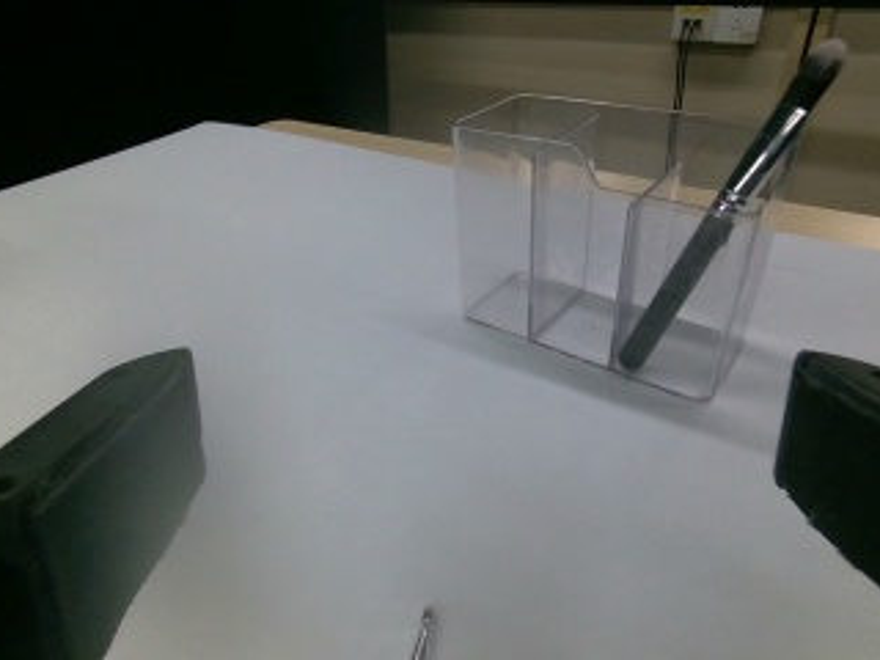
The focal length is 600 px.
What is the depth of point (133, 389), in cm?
7.7
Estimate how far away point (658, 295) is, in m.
0.23
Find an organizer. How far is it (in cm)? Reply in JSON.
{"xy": [589, 177], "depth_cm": 22.6}
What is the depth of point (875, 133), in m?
1.22
